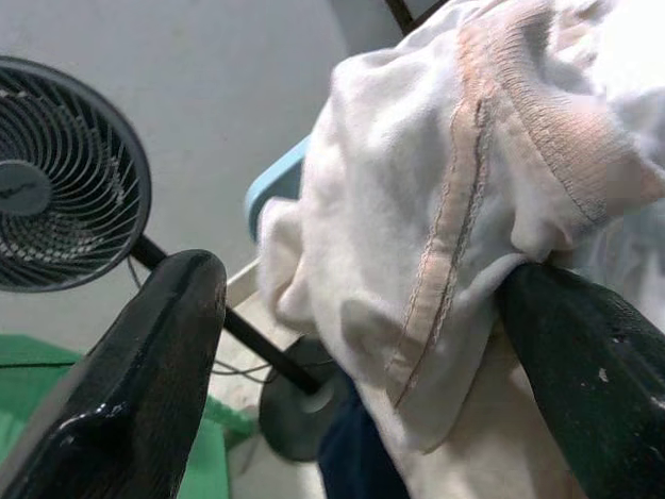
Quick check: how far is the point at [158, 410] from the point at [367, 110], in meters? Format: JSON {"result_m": 0.077}
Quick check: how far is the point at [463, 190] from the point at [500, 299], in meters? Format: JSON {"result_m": 0.028}
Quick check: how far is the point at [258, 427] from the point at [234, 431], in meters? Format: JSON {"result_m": 0.056}
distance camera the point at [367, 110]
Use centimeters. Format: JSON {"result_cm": 10.2}
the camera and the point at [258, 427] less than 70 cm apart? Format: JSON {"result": false}
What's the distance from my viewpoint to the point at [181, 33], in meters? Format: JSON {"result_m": 0.904}
